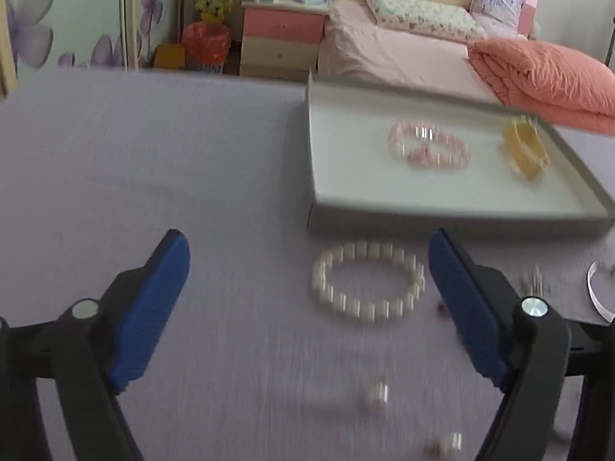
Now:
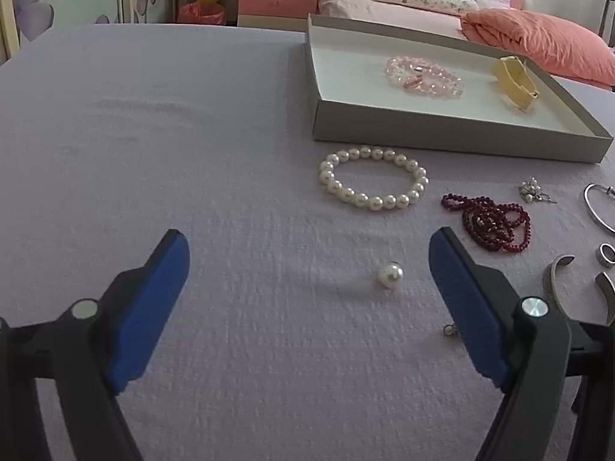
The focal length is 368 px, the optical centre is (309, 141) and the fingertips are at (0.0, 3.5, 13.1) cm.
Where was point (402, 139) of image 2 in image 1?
[402, 230]
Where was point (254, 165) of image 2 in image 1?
[243, 264]
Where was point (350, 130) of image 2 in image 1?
[346, 226]
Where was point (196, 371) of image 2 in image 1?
out of view
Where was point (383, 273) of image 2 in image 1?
[369, 396]
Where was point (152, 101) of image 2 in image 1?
[140, 177]
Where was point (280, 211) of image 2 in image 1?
[269, 322]
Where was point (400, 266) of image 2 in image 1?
[387, 384]
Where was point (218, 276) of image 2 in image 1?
[204, 393]
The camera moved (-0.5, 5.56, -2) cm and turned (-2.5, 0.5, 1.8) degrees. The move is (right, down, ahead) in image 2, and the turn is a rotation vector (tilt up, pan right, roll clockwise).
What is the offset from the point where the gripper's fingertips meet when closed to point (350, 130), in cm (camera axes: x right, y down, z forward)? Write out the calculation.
In image 1: (346, 226)
Lens distortion: small
Without the rotation = (346, 226) rotated by (2.5, -0.5, -1.8) degrees = (345, 208)
Parallax in y = 208 − 130 = 78 px
Pixels from centre = 208 − 141 = 67 px
Depth = (focal length × move down − pixels from centre × move ahead) ÷ parallax = (368 × 5.56 − 67 × (-2)) ÷ 78 = (2046.08 − (-134)) ÷ 78 = 2180.08 ÷ 78 = 27.9 cm
Right of the camera = (x − centre x) × depth ÷ focal length = (350 − 309) × 27.9 ÷ 368 = 3.1 cm
Down from the camera = (y − centre y) × depth ÷ focal length = (130 − 141) × 27.9 ÷ 368 = -0.8 cm
Offset = (right, down, depth) − fingertips = (3.1, -0.8, 27.9) − (0.0, 3.5, 13.1) = (3.1, -4.3, 14.8) cm
Would the fingertips close on that exact spot? no
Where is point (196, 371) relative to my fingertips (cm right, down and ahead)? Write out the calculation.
In image 1: out of view, so can't triangulate
Depth ≈ 13.3 cm
Right of the camera ≈ -5.0 cm
Down from the camera ≈ 10.1 cm
Offset = (right, down, depth) − fingertips = (-5.0, 10.1, 13.3) − (0.0, 3.5, 13.1) = (-5.0, 6.6, 0.2) cm
Would the fingertips close on that exact spot? no
